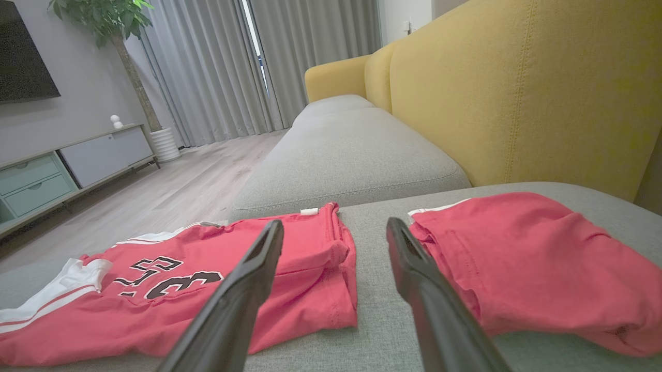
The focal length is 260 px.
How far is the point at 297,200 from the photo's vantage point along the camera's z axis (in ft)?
1.801

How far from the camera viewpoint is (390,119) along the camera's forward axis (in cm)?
102.1

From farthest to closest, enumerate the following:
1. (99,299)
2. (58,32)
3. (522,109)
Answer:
(58,32) → (522,109) → (99,299)

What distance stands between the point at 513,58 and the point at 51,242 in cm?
232.5

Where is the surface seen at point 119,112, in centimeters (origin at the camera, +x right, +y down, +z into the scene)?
(-227.7, -101.0, 265.9)

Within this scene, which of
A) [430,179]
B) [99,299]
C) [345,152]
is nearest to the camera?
[99,299]

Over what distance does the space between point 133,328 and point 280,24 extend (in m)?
3.660

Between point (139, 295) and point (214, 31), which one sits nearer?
point (139, 295)

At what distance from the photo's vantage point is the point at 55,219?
1.846m

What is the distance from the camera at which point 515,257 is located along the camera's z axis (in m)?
0.175

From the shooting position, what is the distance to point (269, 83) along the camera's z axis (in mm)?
3325

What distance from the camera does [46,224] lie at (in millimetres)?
1781

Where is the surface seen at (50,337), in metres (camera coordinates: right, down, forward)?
(-0.253, 0.118, 0.214)

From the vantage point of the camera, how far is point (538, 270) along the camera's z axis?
166mm

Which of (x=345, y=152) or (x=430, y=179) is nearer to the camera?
(x=430, y=179)

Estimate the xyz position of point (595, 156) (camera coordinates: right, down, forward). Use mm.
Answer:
(472, -90, 437)

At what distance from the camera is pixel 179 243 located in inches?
13.78

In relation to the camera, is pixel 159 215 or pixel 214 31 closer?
pixel 159 215

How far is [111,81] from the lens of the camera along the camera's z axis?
8.563 feet

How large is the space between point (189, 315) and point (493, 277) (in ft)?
0.775

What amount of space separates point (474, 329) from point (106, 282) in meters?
0.394

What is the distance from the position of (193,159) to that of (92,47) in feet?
4.742

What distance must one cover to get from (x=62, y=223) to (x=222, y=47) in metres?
2.570
